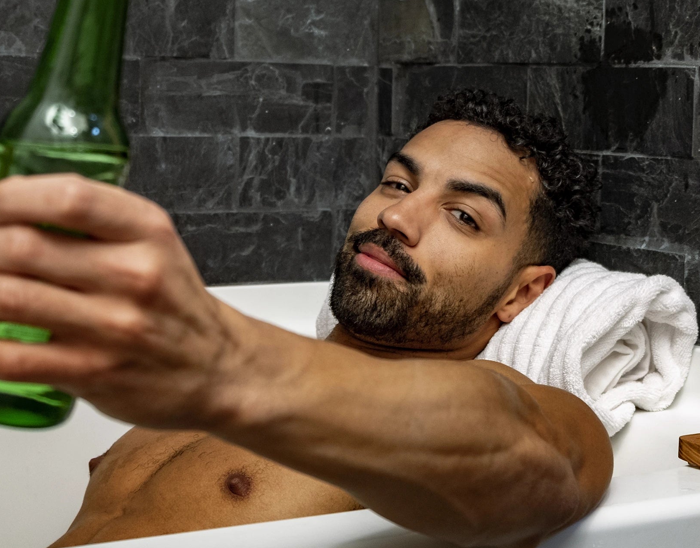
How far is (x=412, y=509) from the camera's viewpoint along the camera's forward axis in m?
0.87

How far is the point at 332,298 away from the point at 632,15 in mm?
735

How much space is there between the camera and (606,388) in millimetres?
1743

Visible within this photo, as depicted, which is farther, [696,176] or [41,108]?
[696,176]

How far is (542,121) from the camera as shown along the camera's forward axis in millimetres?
1868

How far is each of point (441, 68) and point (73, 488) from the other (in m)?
1.10

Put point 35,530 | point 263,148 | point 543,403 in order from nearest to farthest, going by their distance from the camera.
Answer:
point 543,403 < point 35,530 < point 263,148

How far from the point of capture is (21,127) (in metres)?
0.65

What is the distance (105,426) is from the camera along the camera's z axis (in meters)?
2.00

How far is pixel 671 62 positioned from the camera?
1844mm

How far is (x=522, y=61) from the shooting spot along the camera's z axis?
83.0 inches

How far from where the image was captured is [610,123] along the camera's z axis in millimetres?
1956

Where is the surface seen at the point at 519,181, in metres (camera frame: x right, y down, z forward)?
(0.27, -0.15, 1.77)

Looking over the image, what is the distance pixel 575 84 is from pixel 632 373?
0.54m

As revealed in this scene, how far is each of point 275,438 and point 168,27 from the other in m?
1.70

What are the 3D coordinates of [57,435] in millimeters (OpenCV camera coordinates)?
(-514, 284, 1988)

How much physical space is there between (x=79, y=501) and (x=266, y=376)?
4.54ft

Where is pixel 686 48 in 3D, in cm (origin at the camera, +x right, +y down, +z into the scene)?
(56, -37, 182)

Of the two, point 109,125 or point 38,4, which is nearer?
point 109,125

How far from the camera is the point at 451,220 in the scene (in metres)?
1.68

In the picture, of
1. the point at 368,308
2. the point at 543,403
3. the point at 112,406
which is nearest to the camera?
the point at 112,406

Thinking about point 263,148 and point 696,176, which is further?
point 263,148

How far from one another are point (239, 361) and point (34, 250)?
0.58 ft
